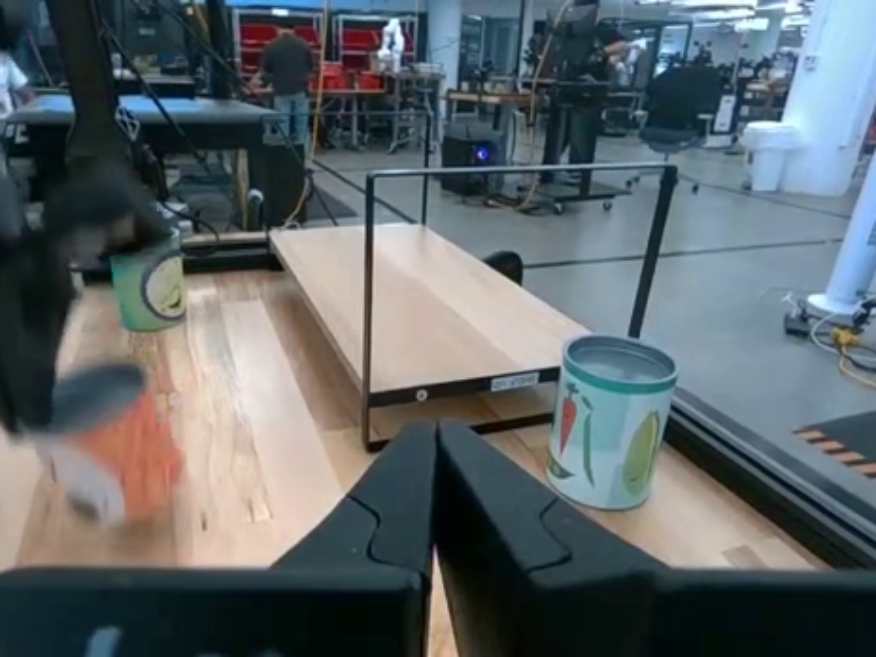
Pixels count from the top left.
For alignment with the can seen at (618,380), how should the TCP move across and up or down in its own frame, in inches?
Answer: 4.6 inches to the right and 3.0 inches down.
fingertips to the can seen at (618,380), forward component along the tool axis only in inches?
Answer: 8.0 inches.
